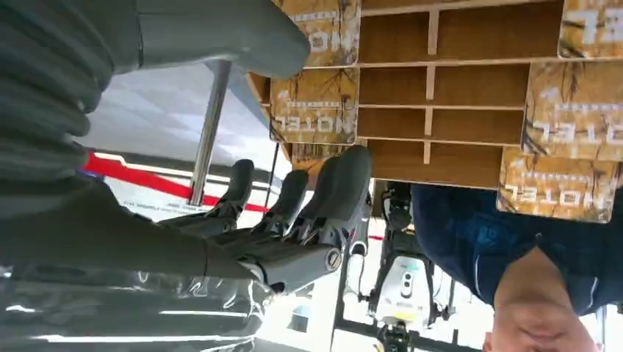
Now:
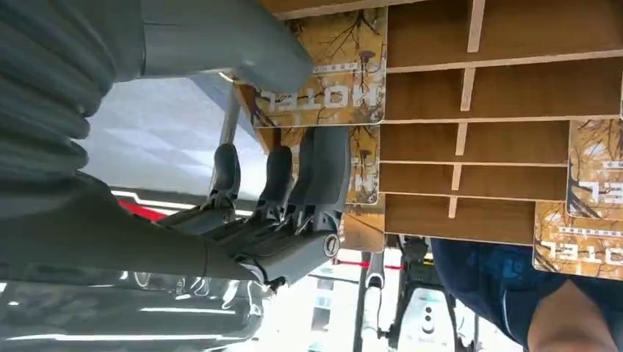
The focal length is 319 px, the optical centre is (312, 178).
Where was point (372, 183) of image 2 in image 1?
[351, 125]
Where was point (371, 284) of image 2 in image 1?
[355, 251]
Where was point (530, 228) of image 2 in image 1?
[496, 173]
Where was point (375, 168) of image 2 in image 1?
[354, 111]
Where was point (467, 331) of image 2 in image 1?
[443, 297]
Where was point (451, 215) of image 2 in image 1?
[426, 161]
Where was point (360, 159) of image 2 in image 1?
[340, 103]
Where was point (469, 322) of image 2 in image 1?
[445, 289]
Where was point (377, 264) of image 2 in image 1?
[362, 232]
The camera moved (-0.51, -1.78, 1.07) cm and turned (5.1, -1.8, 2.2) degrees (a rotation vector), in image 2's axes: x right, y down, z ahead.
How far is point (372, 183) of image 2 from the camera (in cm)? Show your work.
Match in image 1: (351, 125)
Lens distortion: small
Corrected for the turn = (351, 125) rotated by (-5.1, 1.8, -2.2) degrees = (359, 152)
Parallax in y = 152 - 183 = -31 px
Pixels from centre = 152 - 178 = -26 px
Depth = (focal length * move down - pixels from centre * move ahead) / parallax = (319 * (-1.78) - (-26) * 1.07) / (-31) = (-567.82 - (-27.82)) / (-31) = -540 / (-31) = 17.4 cm
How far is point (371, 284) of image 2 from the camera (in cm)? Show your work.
Match in image 1: (355, 251)
Lens distortion: small
Corrected for the turn = (355, 251) rotated by (-5.1, 1.8, -2.2) degrees = (370, 280)
Parallax in y = 280 - 284 = -4 px, too small to triangulate
Depth ~ 164.9 cm
